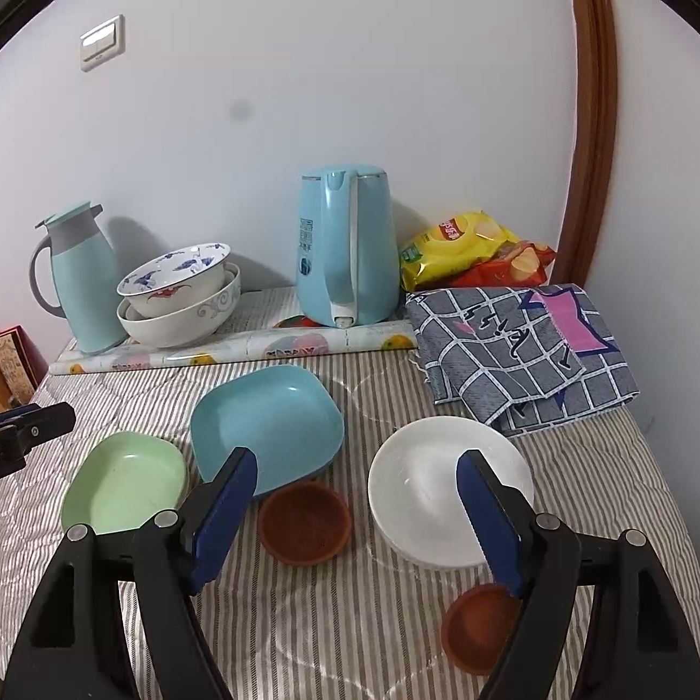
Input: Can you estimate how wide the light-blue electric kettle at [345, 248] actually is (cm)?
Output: 12.8 cm
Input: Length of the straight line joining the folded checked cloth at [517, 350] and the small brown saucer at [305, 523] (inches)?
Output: 11.1 in
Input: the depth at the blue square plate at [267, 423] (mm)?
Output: 322 mm
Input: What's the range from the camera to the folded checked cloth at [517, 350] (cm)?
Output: 34.2 cm
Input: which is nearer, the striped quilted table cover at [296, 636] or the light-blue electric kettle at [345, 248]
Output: the striped quilted table cover
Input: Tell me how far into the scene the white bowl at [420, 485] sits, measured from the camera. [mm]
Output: 251 mm
